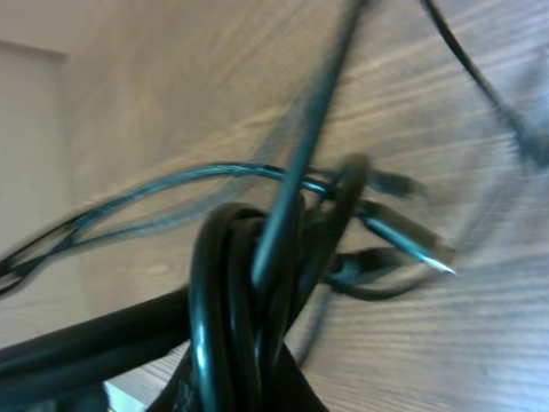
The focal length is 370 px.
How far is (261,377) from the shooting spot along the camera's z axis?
69mm

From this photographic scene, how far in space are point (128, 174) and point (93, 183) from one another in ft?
0.629

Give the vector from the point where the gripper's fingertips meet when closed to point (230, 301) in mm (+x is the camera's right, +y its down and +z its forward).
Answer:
(-3, -14, -18)

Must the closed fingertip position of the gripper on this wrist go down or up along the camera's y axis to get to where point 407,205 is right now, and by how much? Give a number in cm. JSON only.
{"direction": "up", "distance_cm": 3.5}

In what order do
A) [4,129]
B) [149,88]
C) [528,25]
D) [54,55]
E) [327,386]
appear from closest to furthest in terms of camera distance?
[528,25] → [327,386] → [149,88] → [4,129] → [54,55]

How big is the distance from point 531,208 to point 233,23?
360 mm

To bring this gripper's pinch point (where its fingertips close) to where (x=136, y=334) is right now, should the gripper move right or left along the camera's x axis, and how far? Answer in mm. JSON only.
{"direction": "left", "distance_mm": 29}

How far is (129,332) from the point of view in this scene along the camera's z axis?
0.309 feet

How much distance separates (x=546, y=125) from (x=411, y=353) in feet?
0.629

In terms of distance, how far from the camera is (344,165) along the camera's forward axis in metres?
0.341

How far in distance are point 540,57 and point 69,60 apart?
978mm

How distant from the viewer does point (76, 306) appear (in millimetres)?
879

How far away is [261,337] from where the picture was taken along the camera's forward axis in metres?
0.077

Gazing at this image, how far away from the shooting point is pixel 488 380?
0.886 feet

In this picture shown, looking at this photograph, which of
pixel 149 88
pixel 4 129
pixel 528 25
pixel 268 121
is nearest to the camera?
pixel 528 25

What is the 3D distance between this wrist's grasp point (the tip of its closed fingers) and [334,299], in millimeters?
278

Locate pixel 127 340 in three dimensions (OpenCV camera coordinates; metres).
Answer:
(-0.038, 0.035, 0.093)

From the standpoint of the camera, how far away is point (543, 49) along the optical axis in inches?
9.29

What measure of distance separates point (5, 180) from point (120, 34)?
0.446 m

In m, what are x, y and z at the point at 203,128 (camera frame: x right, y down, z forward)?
(-0.097, -0.104, 0.497)

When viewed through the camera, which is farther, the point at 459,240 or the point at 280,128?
the point at 280,128

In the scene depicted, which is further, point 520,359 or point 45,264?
point 45,264

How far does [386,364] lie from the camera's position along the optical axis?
325 millimetres

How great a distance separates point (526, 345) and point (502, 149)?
0.129 m

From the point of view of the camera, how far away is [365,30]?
12.54 inches

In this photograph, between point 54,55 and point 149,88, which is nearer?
point 149,88

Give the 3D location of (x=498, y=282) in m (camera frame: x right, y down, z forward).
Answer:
(0.152, 0.052, 0.262)
